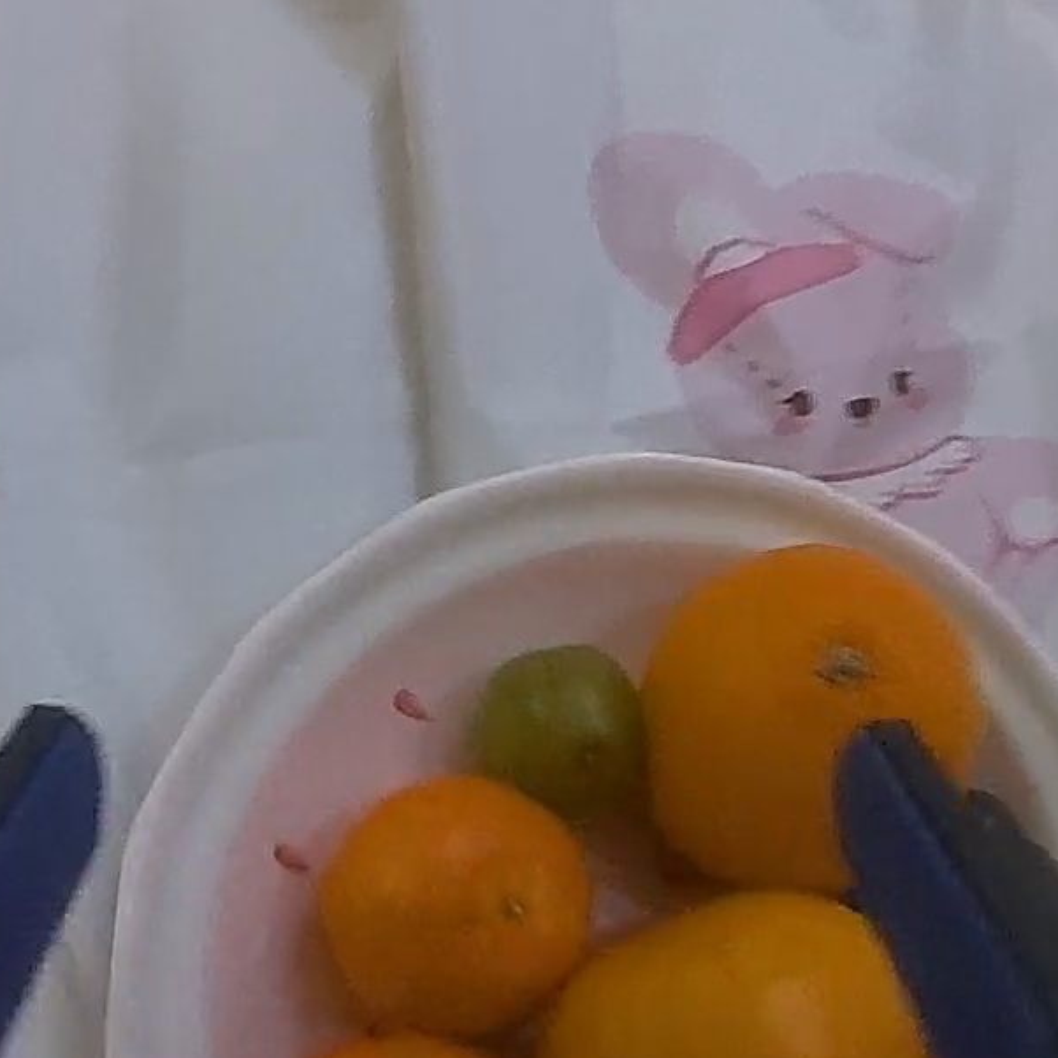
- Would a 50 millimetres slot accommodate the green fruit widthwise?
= Yes
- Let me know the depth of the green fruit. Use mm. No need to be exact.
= 178
